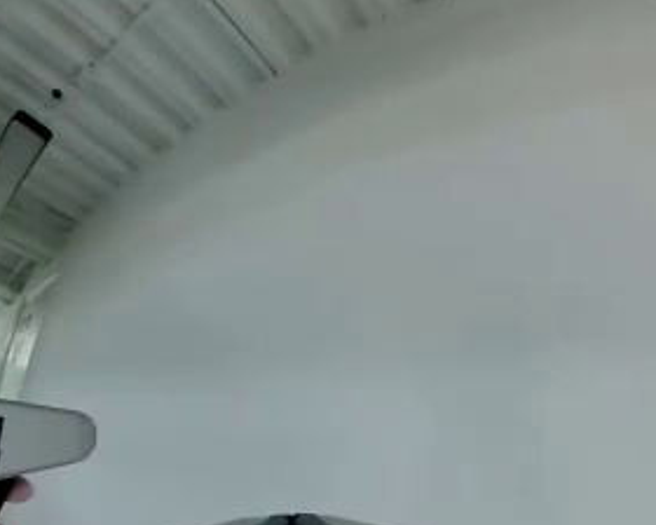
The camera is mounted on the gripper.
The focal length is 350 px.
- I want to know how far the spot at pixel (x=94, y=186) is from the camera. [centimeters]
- Looks like 215.5 cm.
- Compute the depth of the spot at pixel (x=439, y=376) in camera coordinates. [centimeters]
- 50.3 cm from the camera.
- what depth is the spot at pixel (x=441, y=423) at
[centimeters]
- 46.4 cm.
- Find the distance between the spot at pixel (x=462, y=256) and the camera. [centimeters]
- About 59.2 cm.
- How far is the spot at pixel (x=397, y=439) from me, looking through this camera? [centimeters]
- Around 48.1 cm.
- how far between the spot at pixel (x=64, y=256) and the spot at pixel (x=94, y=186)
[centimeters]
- ~59.2 cm
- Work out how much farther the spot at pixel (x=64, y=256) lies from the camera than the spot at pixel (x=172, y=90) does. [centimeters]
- The spot at pixel (x=64, y=256) sits 67.2 cm further back.
